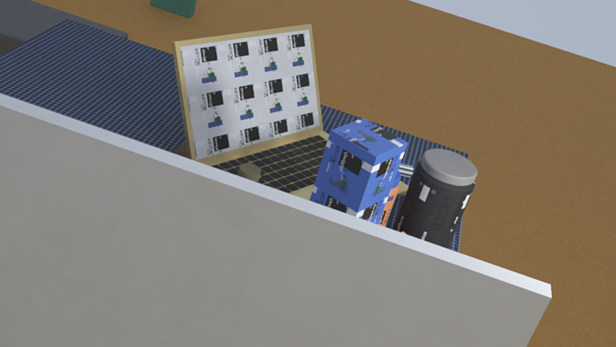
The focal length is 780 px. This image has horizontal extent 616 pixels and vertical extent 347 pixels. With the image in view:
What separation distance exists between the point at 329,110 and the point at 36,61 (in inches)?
21.72

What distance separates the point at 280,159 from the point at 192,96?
0.19 m

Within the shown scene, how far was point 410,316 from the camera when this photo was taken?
69.9 cm

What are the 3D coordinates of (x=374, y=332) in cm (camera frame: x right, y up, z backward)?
(6.1, -14.5, -71.5)

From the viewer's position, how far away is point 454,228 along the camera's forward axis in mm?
1156

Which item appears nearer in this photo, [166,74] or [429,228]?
[429,228]

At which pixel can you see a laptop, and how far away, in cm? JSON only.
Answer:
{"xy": [254, 105], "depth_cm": 129.8}

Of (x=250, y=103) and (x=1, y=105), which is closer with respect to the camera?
(x=1, y=105)

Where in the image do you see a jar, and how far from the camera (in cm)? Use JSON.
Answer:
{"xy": [437, 197], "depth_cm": 111.5}

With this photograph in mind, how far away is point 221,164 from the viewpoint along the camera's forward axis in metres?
1.23

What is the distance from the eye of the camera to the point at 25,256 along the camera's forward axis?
2.527 feet

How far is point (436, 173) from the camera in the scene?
110.7cm

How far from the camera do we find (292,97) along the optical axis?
1365 millimetres

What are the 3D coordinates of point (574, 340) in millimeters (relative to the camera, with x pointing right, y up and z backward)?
(878, -550, -2581)

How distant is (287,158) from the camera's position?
1.31 m

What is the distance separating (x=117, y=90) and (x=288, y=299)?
0.78 m

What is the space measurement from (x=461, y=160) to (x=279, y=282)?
516 mm

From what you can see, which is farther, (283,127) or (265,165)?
(283,127)

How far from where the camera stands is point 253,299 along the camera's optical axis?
28.73 inches
